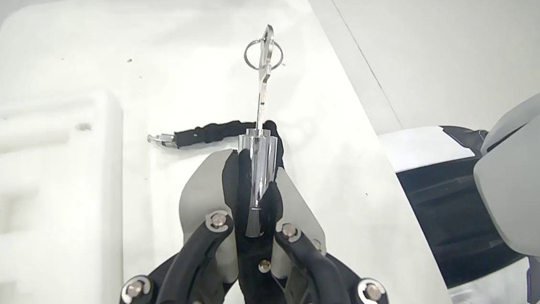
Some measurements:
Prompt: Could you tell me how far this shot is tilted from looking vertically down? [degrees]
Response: 31

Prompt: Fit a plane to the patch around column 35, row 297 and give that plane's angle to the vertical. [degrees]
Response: 87

